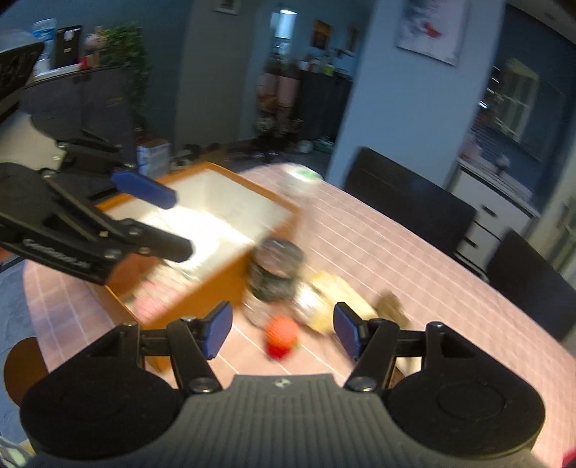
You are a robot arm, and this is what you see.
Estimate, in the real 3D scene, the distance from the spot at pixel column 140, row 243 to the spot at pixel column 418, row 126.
About 74.4 in
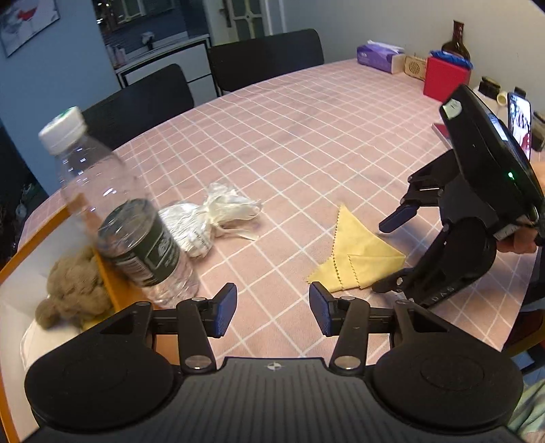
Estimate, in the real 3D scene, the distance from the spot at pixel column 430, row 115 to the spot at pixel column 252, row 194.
About 18.5 in
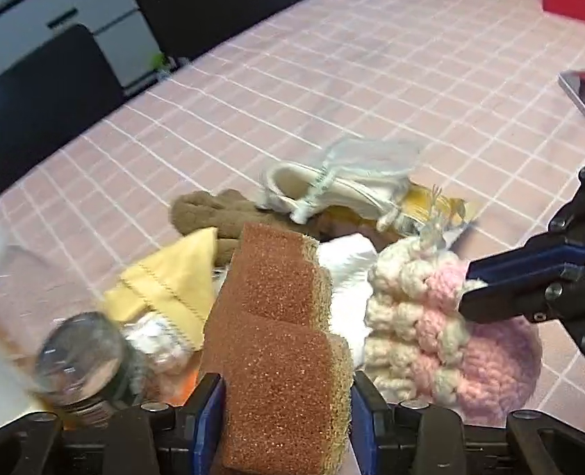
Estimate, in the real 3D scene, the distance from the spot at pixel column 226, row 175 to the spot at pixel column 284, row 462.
About 17.7 in
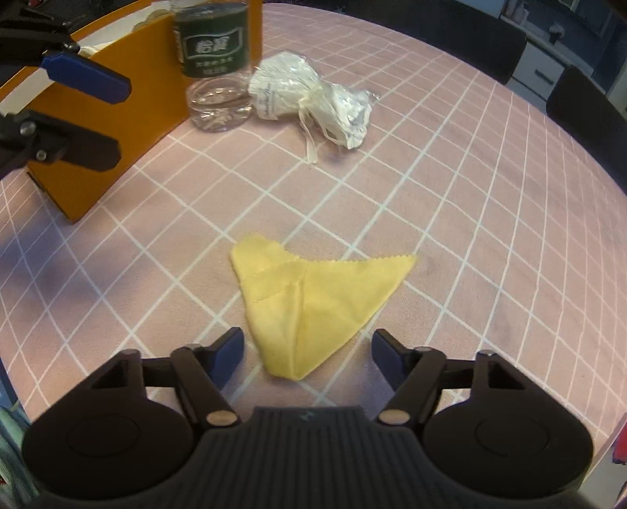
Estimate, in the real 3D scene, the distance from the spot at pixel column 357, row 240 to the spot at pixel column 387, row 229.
About 1.0 in
